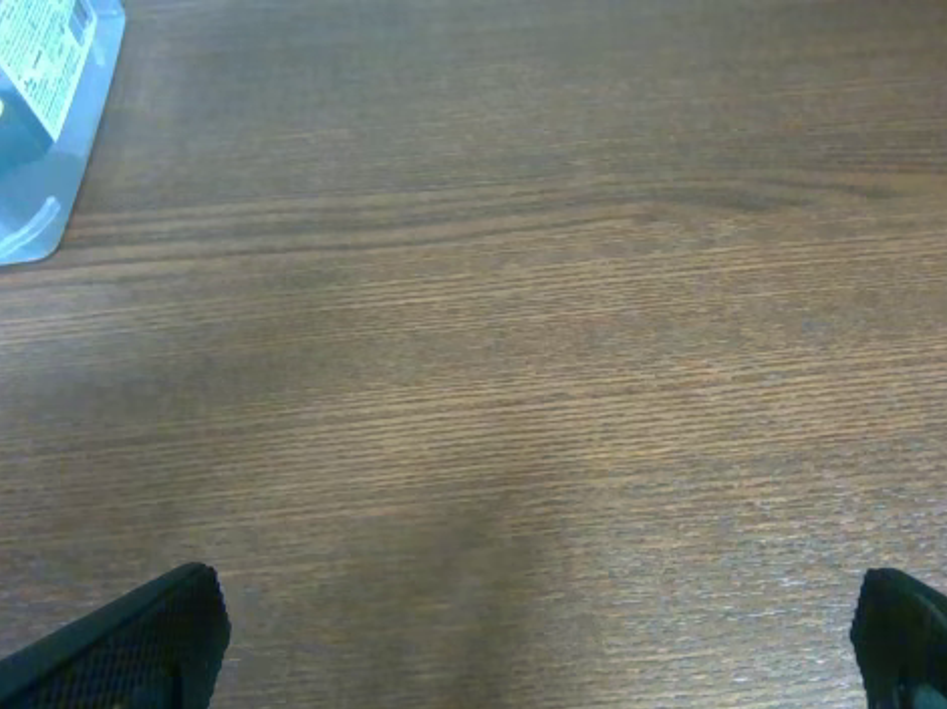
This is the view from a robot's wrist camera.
Question: What lateral offset do the fingertips have to make up to be aligned with the printed label at column 49, row 31?
1: 19.0 cm left
2: 19.0 cm right
Answer: 1

Question: camera image wise should i go up or down to be aiming at the printed label at column 49, row 31
1: down
2: up
Answer: 2

